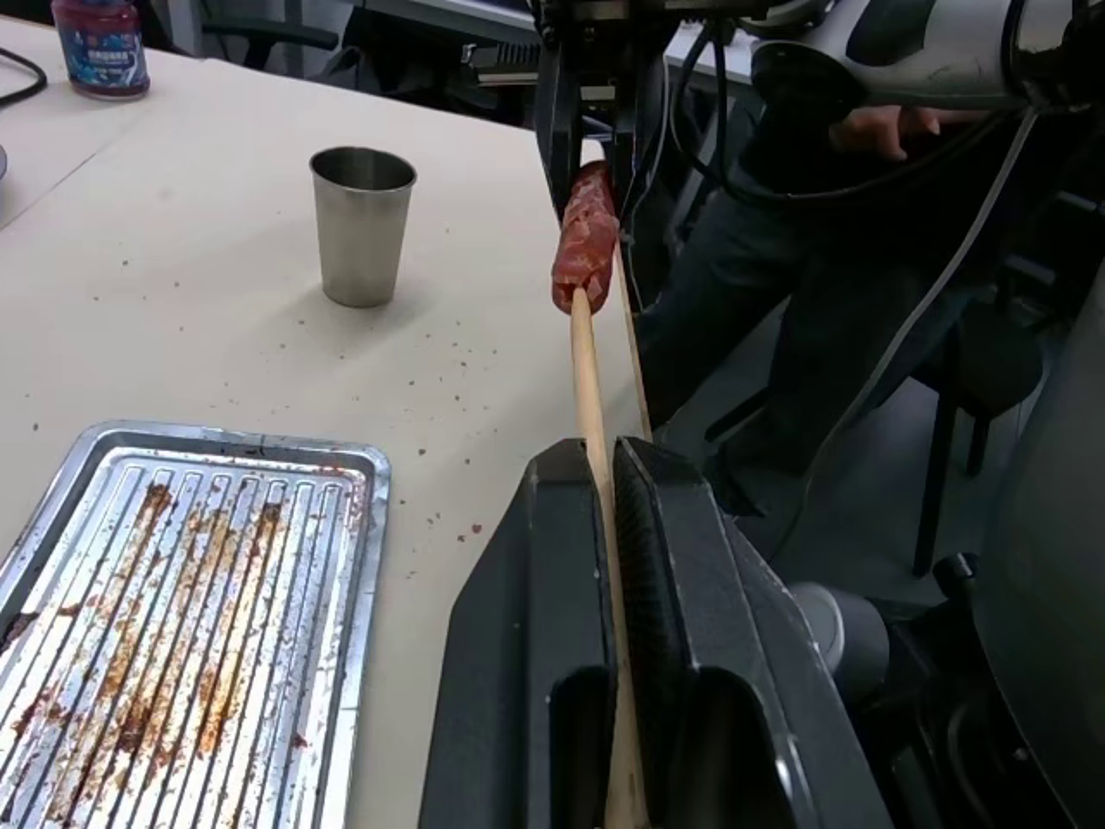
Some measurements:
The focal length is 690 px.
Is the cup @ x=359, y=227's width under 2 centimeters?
no
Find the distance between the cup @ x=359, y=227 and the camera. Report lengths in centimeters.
I'd say 41.3 centimeters.
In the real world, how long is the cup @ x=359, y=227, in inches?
I'd guess 4.1 inches.
